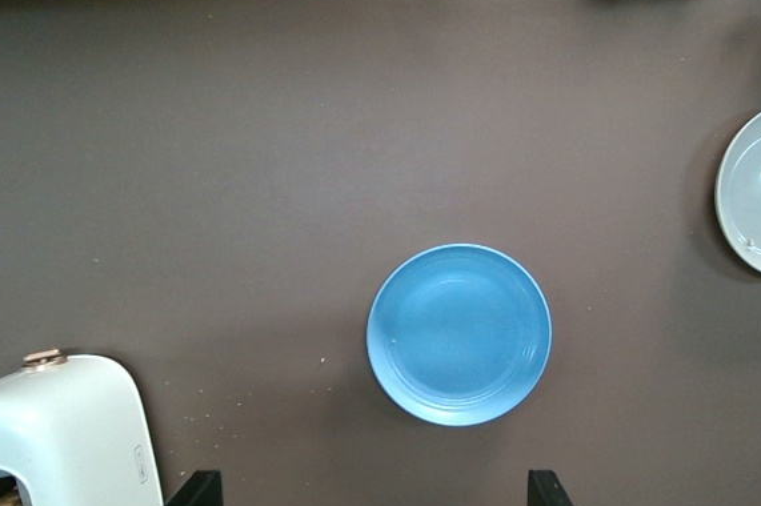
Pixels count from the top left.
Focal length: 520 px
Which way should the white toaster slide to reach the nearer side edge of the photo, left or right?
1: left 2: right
1: left
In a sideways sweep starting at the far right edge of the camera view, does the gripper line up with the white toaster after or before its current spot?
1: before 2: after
2: after
